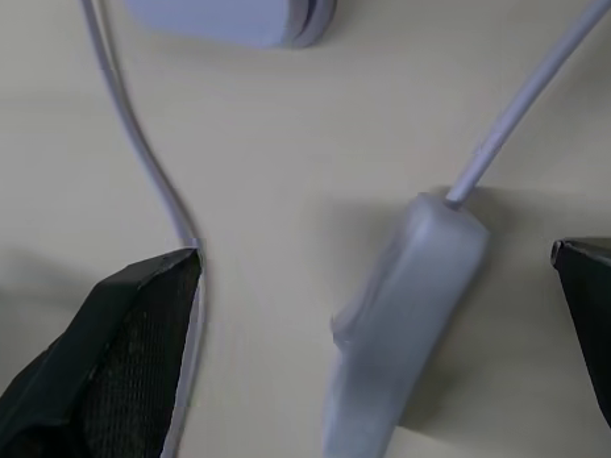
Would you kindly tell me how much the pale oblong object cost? I can't tell from the photo.
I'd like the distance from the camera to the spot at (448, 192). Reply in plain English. Roughly 11.5 cm from the viewpoint.
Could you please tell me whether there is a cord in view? Yes, there is.
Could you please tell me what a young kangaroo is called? A young kangaroo is called a joey.
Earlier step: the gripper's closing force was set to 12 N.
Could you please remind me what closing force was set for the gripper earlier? The gripper's closing force was set to 12 N.
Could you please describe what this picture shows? A pale oblong object with a cord coming out of its end lies on a light surface, with another thin cord to the left, part of a pale rounded object at the top, and dark gripper fingers at the sides.
